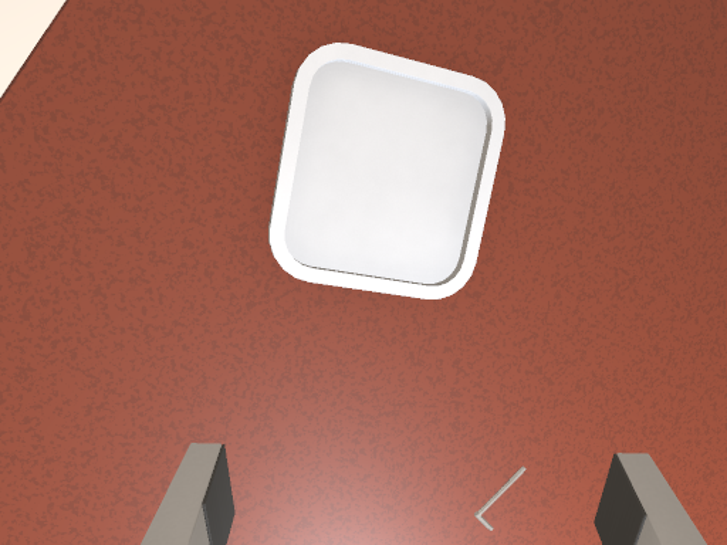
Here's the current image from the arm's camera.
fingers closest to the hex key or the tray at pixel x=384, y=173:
the tray
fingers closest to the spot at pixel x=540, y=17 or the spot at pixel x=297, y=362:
the spot at pixel x=297, y=362
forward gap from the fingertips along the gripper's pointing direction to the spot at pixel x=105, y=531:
11.5 centimeters
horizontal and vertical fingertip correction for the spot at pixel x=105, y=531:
left 16.2 centimeters; down 17.4 centimeters
